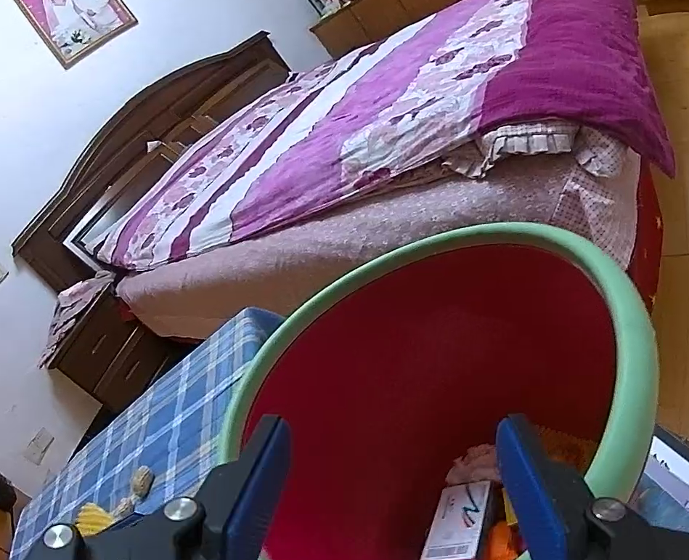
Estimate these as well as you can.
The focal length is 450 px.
1. Compare the depth of the point at (78, 374) and the point at (426, 487). Which is farther?
a. the point at (78, 374)
b. the point at (426, 487)
a
2. How far from the camera would you say the point at (294, 492) is?
a. 8 centimetres
b. 18 centimetres
c. 28 centimetres
d. 12 centimetres
c
3. In the actual world, the point at (78, 374) is how far from the point at (294, 492)?
a. 278 centimetres
b. 175 centimetres
b
